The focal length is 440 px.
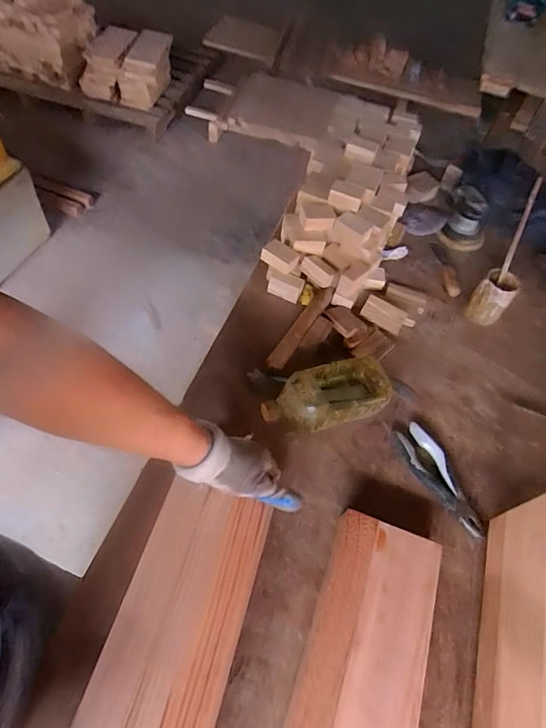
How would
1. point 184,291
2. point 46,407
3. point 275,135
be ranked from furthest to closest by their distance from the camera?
point 275,135 > point 184,291 > point 46,407

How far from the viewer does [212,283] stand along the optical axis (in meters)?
1.96

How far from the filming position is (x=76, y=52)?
7.489ft

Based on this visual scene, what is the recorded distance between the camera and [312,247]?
2.895 feet

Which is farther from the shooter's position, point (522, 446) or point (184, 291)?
point (184, 291)

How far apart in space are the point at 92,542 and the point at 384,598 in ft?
3.22

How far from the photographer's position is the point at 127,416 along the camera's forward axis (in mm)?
410

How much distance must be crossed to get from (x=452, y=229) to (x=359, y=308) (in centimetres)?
33.6

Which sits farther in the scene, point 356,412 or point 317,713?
point 356,412

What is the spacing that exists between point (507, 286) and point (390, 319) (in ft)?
0.76

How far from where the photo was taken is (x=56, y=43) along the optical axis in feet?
7.50

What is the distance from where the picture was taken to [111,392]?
39.2 cm

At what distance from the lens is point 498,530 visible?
1.916ft

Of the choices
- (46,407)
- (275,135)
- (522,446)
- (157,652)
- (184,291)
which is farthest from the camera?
(275,135)

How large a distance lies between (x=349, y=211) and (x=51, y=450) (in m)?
1.14

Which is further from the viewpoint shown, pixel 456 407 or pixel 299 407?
pixel 456 407

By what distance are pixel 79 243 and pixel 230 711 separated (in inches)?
79.43

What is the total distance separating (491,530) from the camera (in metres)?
0.59

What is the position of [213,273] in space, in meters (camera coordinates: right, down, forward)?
(-0.266, -0.386, 1.960)

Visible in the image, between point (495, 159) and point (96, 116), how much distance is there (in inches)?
82.71

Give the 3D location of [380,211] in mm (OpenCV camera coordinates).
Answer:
(211, -293, 892)

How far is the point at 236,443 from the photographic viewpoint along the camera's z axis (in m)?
0.55

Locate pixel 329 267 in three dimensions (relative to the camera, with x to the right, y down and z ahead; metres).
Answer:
(0.109, -0.184, 0.884)
